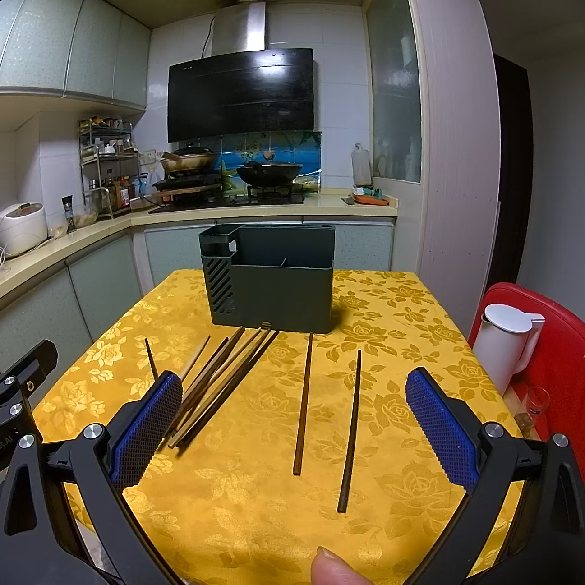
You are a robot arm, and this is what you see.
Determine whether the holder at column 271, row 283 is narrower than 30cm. Yes.
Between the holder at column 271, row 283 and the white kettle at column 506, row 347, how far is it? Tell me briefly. Looks like 53.0cm.
